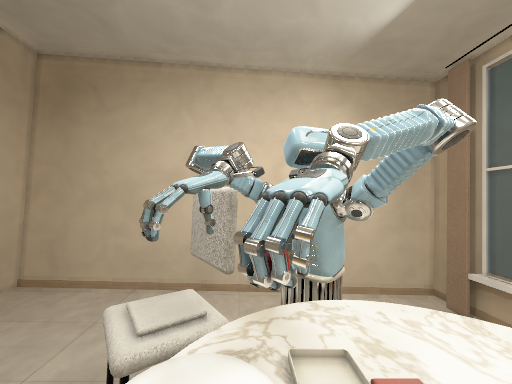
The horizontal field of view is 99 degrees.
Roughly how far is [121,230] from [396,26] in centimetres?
348.5

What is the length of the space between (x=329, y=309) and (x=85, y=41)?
3297mm

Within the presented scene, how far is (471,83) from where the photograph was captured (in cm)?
237.6

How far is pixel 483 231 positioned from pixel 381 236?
35.33 inches

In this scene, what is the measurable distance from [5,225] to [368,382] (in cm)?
344.5

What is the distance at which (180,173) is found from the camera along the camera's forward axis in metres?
2.623

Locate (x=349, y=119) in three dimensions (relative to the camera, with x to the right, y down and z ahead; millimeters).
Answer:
(1173, -909, 2758)

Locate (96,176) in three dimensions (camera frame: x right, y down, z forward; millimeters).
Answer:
(-1865, -181, 2570)

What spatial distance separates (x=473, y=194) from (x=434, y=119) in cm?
272.1

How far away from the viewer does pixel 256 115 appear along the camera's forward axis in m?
2.697

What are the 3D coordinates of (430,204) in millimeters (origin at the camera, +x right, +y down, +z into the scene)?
(2200, 158, 2772)

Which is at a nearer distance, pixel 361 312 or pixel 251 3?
pixel 361 312

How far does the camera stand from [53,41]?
2.370 meters

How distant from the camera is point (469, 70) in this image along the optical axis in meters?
2.274

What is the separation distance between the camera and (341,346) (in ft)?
1.561

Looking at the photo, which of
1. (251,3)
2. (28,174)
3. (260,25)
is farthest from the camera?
(28,174)

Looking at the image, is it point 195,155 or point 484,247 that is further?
point 484,247

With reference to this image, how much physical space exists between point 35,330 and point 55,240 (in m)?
1.129

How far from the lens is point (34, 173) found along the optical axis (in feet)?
8.318

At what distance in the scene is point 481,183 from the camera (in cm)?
223.1

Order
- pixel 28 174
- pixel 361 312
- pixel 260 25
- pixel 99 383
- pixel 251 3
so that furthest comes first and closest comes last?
1. pixel 28 174
2. pixel 260 25
3. pixel 251 3
4. pixel 99 383
5. pixel 361 312

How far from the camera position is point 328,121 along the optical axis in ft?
8.997
